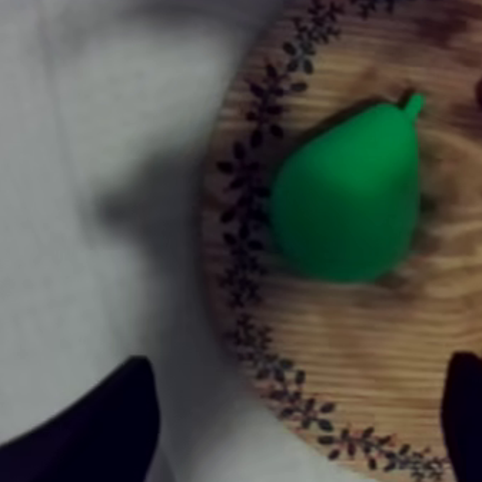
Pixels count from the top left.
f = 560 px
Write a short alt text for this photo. Green pear on a decorated round wooden board
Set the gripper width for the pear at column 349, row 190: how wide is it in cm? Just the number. 6.0
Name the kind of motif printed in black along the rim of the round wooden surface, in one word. Leaves
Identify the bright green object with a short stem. It is a green toy pear.
